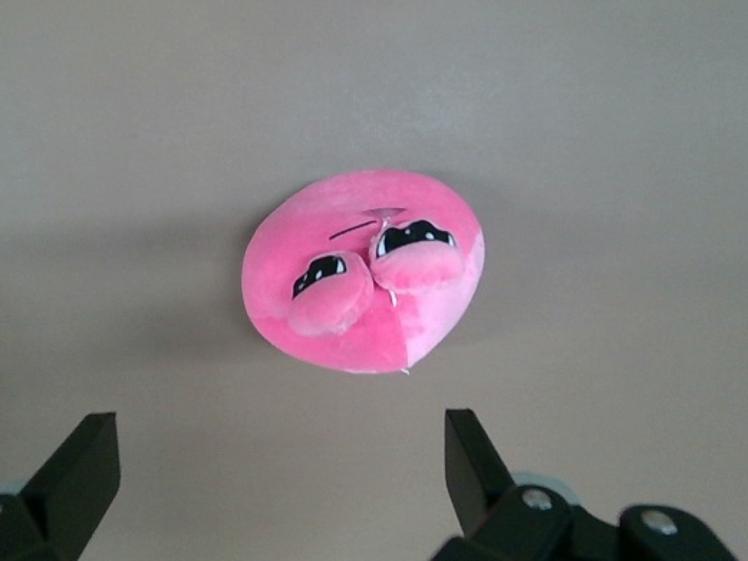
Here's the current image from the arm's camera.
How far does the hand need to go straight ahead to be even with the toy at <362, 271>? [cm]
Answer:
17.7 cm.
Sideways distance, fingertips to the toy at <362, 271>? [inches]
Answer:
Right 1.5 in.
